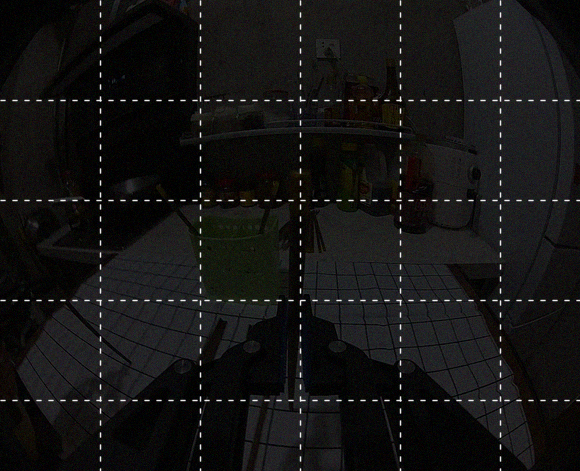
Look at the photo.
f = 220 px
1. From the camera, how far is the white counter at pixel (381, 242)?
The white counter at pixel (381, 242) sits 55.9 cm from the camera.
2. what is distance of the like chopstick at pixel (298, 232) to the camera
Looking through the camera, the like chopstick at pixel (298, 232) is about 7.3 cm away.
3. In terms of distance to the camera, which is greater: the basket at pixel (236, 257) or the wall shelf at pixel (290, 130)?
Checking the basket at pixel (236, 257) against the wall shelf at pixel (290, 130), the farther from the camera turns out to be the wall shelf.
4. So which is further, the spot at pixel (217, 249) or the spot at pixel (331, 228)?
Of the spot at pixel (217, 249) and the spot at pixel (331, 228), the one sitting further away is the spot at pixel (331, 228).
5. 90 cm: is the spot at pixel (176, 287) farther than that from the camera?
No
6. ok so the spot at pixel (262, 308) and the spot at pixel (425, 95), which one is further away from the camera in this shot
As for the spot at pixel (262, 308) and the spot at pixel (425, 95), the farther away is the spot at pixel (425, 95).
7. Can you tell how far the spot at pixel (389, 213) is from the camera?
The camera sees the spot at pixel (389, 213) at a depth of 73.7 cm.
